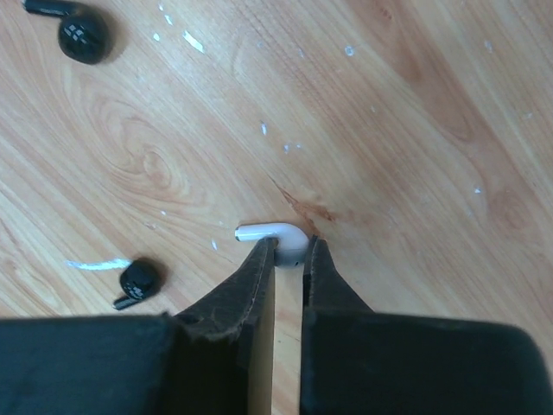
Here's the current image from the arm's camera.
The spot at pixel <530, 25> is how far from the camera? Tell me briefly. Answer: 0.111 metres.
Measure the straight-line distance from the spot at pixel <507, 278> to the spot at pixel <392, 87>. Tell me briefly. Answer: It comes to 0.090 metres.
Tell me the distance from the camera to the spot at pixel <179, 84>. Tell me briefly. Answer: The depth is 0.137 metres.
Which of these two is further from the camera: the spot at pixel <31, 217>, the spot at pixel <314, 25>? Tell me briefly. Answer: The spot at pixel <31, 217> is the farther one.
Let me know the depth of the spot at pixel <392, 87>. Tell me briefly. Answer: Estimated at 0.125 metres.
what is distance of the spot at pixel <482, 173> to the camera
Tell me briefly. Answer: 0.130 metres or so.
